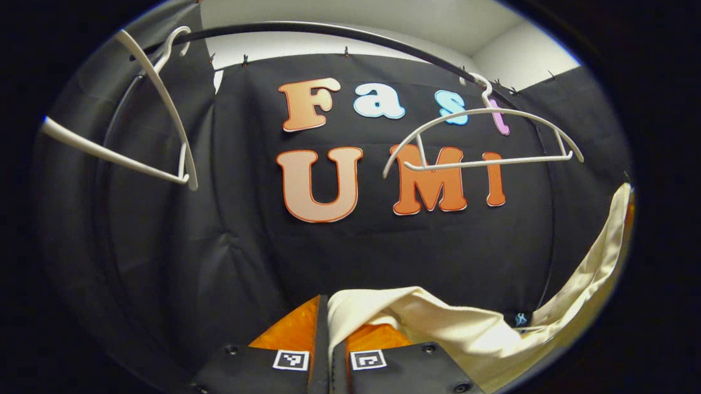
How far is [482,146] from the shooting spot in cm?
79.5

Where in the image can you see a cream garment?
[471,329]

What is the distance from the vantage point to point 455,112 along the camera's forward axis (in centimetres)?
83.6

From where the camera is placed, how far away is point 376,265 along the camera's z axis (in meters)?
0.781

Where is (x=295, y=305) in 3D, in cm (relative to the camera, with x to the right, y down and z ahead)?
(-23.7, 55.0, 76.1)

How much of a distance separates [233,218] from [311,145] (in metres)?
0.463

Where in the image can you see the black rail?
(318,30)

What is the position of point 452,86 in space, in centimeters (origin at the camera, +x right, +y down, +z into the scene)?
(58.2, -69.2, 85.7)

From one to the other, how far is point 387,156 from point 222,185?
68.2 cm

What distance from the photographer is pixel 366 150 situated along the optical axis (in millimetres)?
795

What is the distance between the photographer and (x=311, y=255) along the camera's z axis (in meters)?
0.768

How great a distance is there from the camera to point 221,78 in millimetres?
753

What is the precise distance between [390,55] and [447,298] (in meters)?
1.446

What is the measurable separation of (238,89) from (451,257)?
1339 mm

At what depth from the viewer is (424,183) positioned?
792mm

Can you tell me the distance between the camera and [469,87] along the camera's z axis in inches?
34.23
